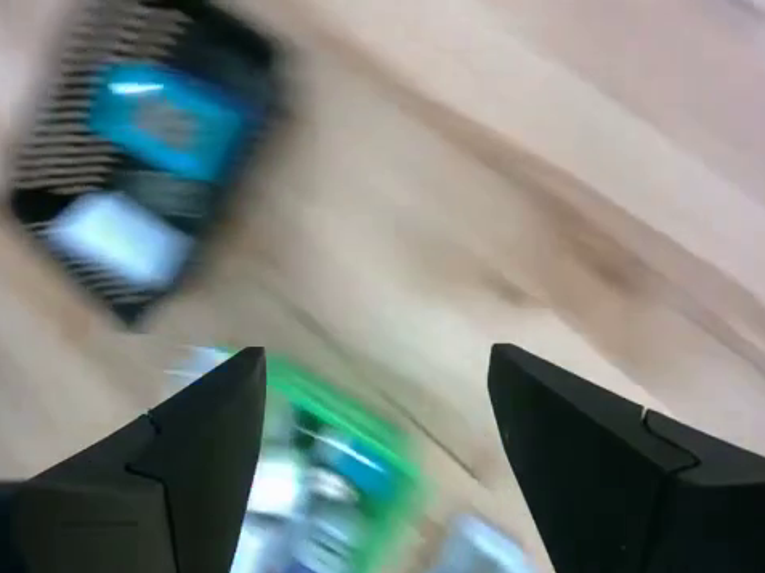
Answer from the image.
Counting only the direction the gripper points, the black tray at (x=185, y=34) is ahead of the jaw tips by 20.1 centimeters.
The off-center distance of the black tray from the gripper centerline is 9.1 centimeters to the left.
